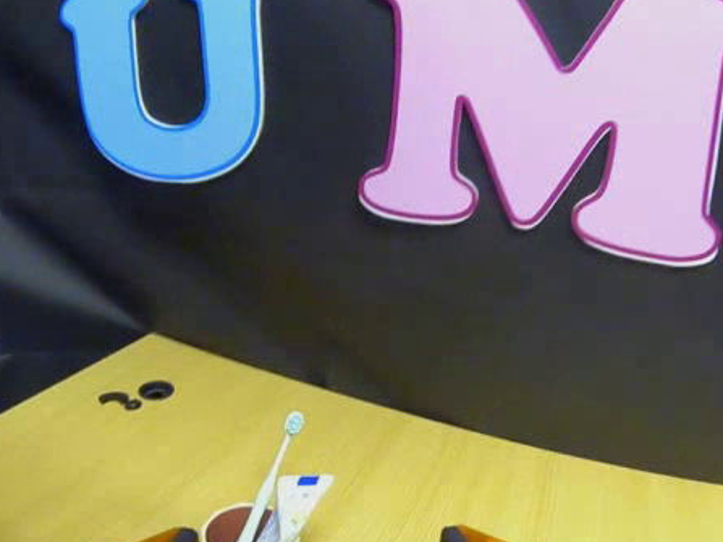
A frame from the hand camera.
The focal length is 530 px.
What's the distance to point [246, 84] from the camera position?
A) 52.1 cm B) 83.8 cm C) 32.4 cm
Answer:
A)
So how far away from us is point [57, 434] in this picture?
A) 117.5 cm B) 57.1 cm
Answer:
B)
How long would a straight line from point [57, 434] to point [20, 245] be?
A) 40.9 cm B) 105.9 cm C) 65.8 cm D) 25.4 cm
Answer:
A)
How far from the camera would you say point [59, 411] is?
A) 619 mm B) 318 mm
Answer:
A)
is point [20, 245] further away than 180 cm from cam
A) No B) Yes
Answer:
A)
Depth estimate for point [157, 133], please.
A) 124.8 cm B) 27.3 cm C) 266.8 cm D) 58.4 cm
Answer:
D)
